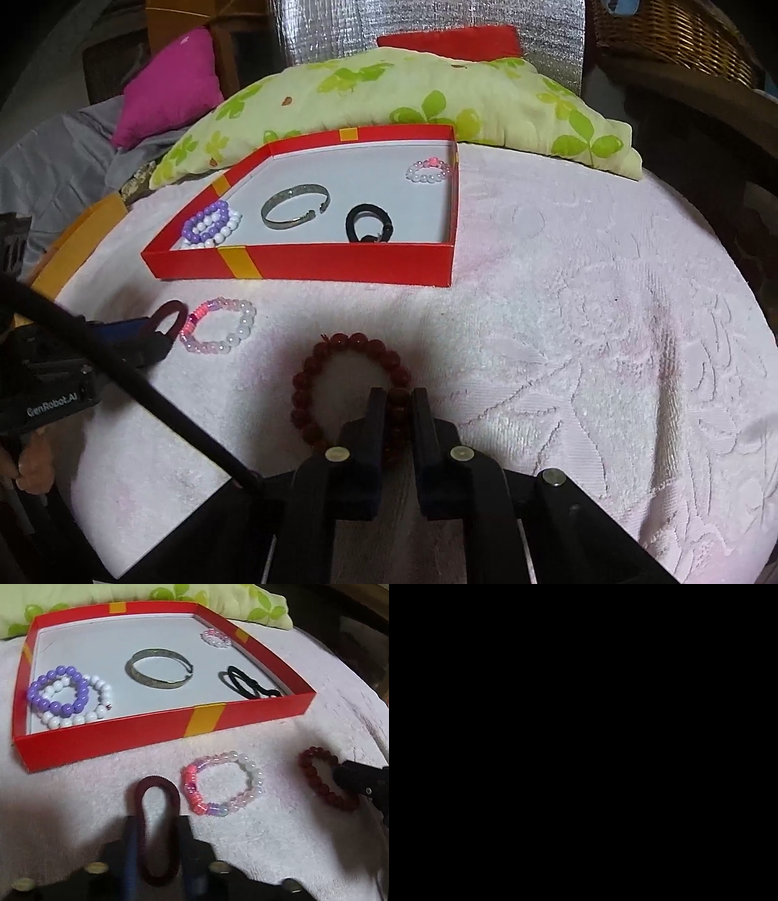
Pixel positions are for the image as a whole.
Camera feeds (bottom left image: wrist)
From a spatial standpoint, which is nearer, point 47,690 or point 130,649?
point 47,690

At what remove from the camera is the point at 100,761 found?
5.77 inches

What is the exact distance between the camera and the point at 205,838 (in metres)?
0.127

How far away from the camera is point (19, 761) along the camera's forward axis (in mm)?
131

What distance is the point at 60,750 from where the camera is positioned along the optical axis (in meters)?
0.127

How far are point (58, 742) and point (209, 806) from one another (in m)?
0.098

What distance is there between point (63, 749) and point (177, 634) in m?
0.236

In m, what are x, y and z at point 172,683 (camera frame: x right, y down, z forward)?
(-0.019, -0.052, 0.206)

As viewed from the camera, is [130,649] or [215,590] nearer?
[130,649]

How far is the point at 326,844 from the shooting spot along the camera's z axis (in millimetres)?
140

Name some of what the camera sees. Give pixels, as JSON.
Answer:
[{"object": "maroon hair tie", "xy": [157, 833]}]

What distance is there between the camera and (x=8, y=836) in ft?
0.314

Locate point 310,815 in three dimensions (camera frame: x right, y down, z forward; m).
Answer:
(0.088, 0.050, 0.154)

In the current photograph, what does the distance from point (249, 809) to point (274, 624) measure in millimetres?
497

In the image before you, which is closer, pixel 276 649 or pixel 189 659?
pixel 189 659

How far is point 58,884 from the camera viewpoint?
60 millimetres

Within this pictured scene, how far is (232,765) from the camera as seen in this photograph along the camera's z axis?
0.167 meters

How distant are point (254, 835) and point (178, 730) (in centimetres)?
8.6
